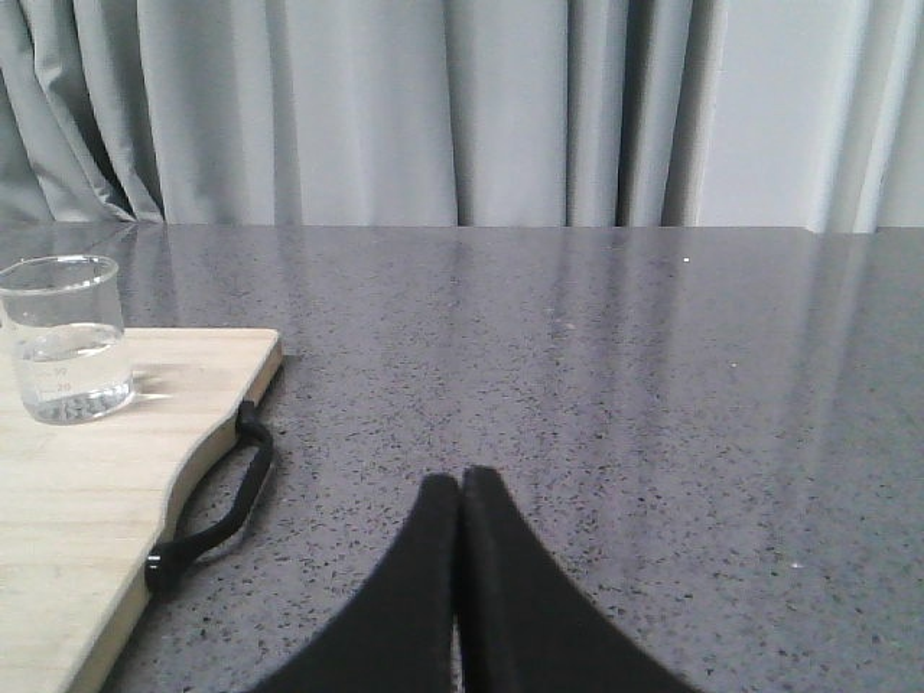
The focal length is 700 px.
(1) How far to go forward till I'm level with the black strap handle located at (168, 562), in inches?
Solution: 3.6
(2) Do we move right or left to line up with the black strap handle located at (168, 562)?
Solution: left
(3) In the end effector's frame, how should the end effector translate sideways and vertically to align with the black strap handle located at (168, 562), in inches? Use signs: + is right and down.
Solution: -3.8, 3.1
